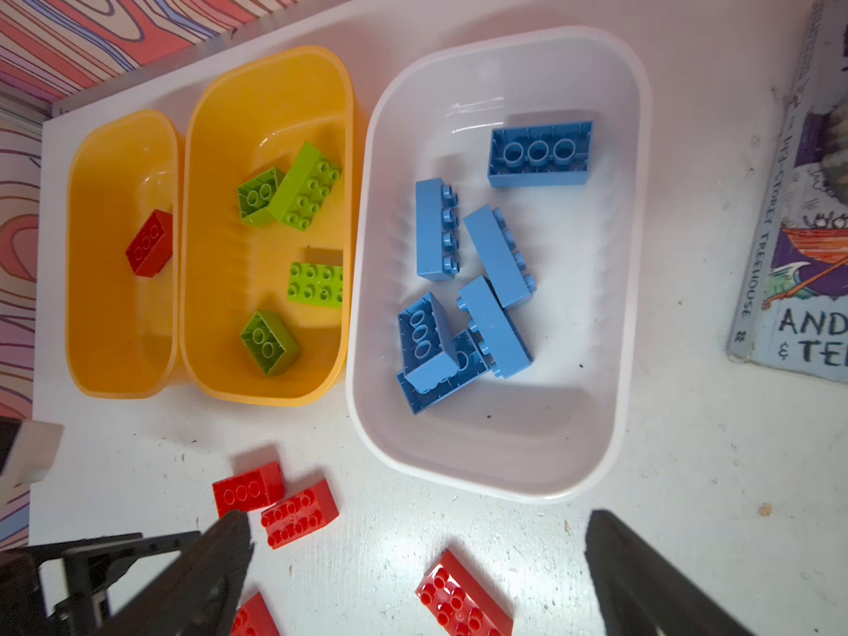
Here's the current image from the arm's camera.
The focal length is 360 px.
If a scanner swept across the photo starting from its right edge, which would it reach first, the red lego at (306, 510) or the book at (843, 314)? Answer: The book.
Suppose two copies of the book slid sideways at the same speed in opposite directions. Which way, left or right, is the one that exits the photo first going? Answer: Right.
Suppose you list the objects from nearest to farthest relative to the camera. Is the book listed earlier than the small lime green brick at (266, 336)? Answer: Yes.
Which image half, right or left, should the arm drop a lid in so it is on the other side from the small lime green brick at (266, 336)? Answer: Right.
